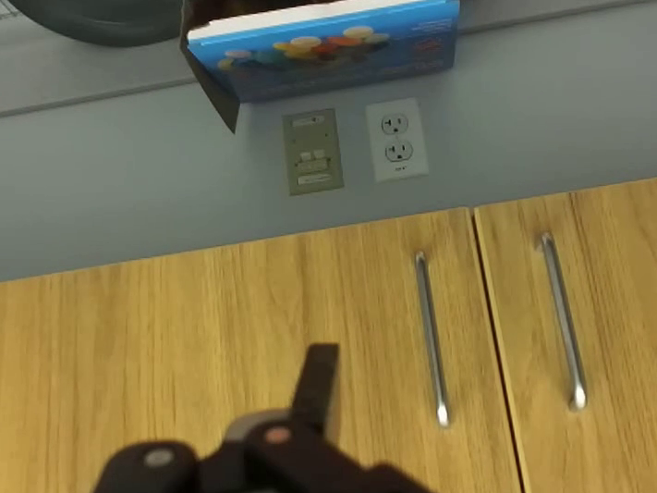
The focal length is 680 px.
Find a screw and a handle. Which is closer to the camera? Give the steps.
Screw: at (160, 455), depth ≈ 10.7 cm
Handle: at (546, 238), depth ≈ 42.7 cm
Comparison: 10.7 < 42.7
Answer: screw
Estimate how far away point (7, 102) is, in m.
0.929
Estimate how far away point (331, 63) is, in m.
0.784
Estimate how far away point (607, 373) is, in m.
0.410
